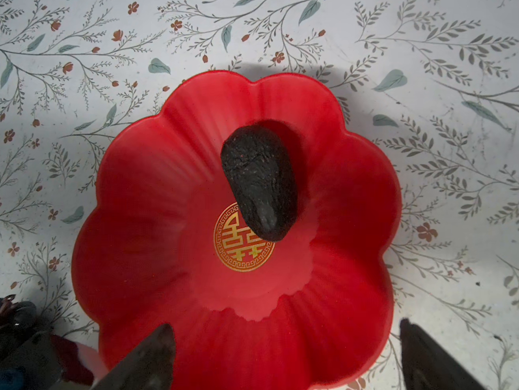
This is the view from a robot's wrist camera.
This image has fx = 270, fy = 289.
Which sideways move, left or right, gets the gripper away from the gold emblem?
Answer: Right
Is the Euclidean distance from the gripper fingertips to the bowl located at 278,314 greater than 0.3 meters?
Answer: No
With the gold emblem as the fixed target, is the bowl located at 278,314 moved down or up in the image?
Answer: Up
